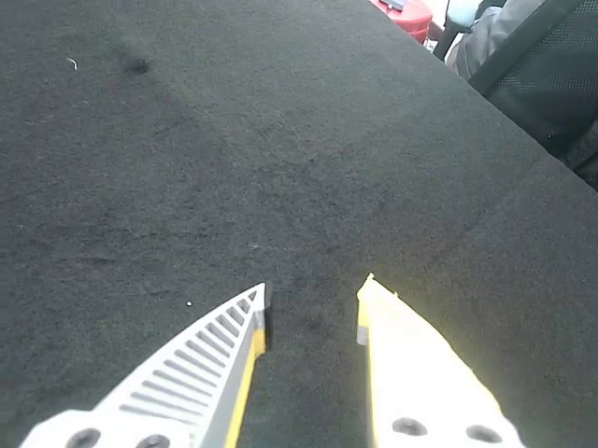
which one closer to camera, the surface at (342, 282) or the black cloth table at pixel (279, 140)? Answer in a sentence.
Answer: Measured from the camera, the closer of the surface at (342, 282) and the black cloth table at pixel (279, 140) is the surface at (342, 282).
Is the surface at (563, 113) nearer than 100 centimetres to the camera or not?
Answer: yes
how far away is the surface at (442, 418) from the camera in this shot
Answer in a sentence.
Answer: The surface at (442, 418) has a depth from the camera of 7.9 centimetres.
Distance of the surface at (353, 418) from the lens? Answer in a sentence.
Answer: The range from the camera to the surface at (353, 418) is 21.2 centimetres.
